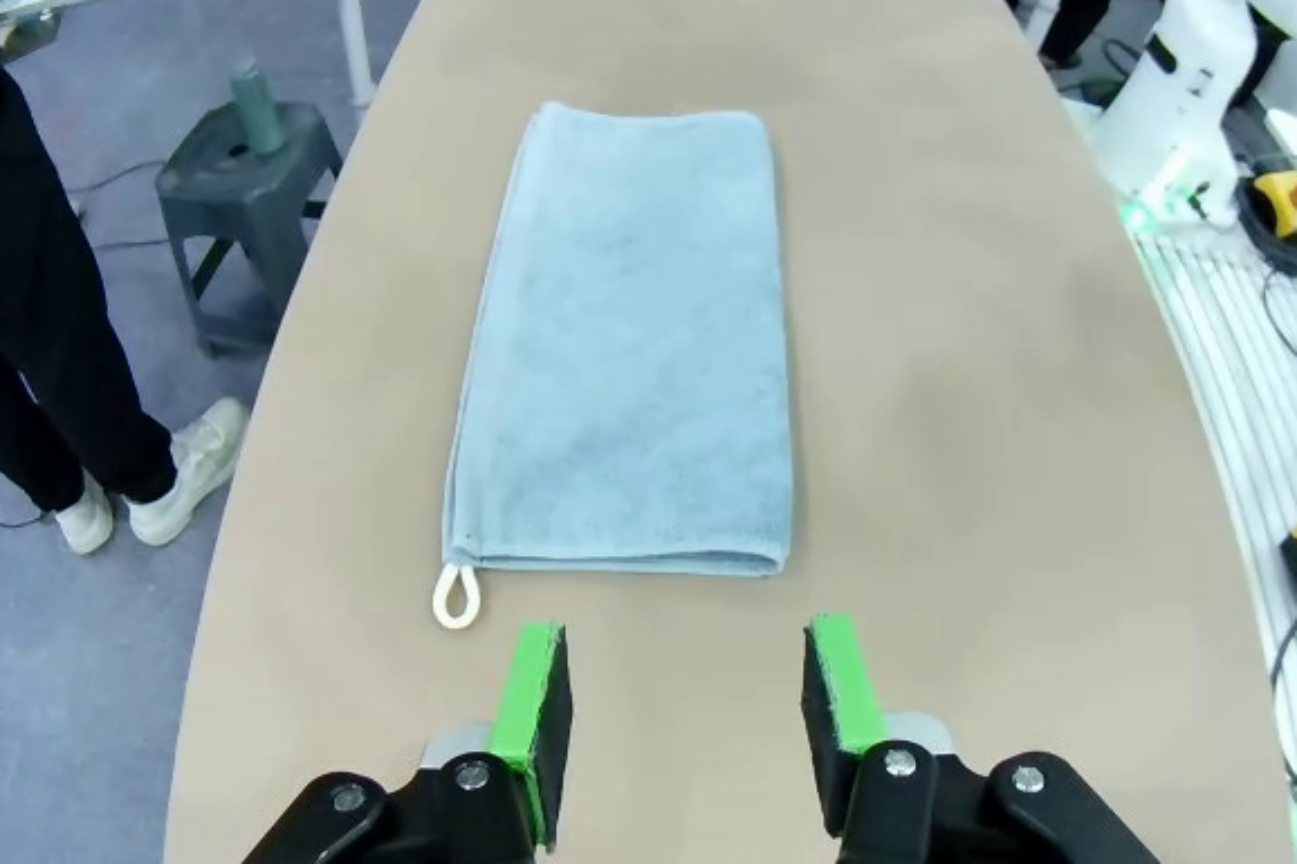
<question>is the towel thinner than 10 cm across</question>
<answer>no</answer>
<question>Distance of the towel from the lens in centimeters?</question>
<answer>44.5 cm or so.</answer>
